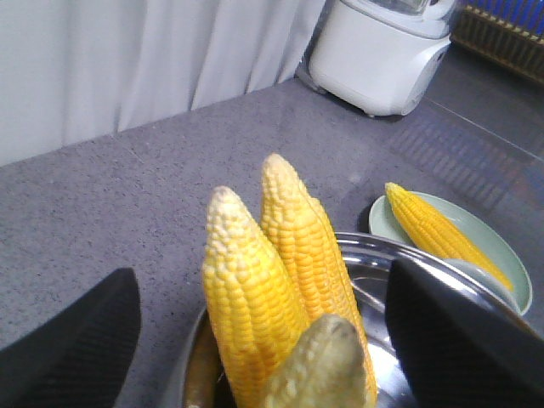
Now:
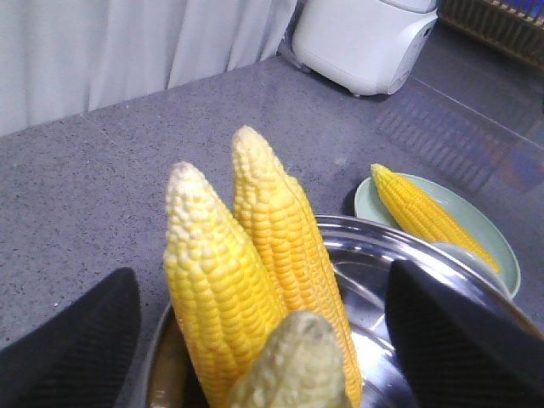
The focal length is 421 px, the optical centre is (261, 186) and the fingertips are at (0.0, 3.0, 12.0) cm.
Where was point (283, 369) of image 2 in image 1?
[314, 363]
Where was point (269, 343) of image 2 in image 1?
[302, 342]
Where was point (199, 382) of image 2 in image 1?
[228, 382]
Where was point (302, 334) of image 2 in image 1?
[330, 334]
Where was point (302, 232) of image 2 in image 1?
[323, 248]
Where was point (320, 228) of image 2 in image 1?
[338, 244]
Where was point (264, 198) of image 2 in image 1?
[290, 217]
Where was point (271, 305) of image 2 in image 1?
[296, 313]
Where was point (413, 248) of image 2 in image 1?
[426, 264]
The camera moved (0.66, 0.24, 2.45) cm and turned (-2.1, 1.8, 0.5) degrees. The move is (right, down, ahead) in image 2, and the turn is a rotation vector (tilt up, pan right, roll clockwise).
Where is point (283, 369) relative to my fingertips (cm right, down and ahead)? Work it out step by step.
Same point in image 1: (314, 363)
Lens distortion: small
With the camera's turn undone = (314, 363) rotated by (2.1, -1.8, -0.5) degrees = (301, 344)
Disparity in y = 344 − 369 = -25 px
Pixels from centre = 344 − 186 = 158 px
Depth = (focal length × move down − pixels from centre × move ahead) / disparity = (421 × 0.24 − 158 × 2.45) / (-25) = (101.04 − 387.1) / (-25) = -286.06 / (-25) = 11.4 cm
Right of the camera = (x − centre x) × depth / focal length = (283 − 261) × 11.4 / 421 = 0.6 cm
Down from the camera = (y − centre y) × depth / focal length = (369 − 186) × 11.4 / 421 = 5.0 cm
Offset = (right, down, depth) − fingertips = (0.6, 5.0, 11.4) − (0.0, 3.0, 12.0) = (0.6, 2.0, -0.6) cm
Is that point where the fingertips would close? maybe
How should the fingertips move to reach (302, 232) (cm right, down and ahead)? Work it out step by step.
Same point in image 1: (323, 248)
Lens distortion: small
With the camera's turn undone = (323, 248) rotated by (2.1, -1.8, -0.5) degrees = (310, 232)
Disparity in x = 310 − 302 = 8 px, too small to triangulate
Depth ≈ 21.4 cm
Right of the camera = (x − centre x) × depth / focal length = (302 − 261) × 21.4 / 421 = 2.1 cm
Down from the camera = (y − centre y) × depth / focal length = (232 − 186) × 21.4 / 421 = 2.3 cm
Offset = (right, down, depth) − fingertips = (2.1, 2.3, 21.4) − (0.0, 3.0, 12.0) = (2.1, -0.7, 9.4) cm
Is that point where the fingertips would close? no
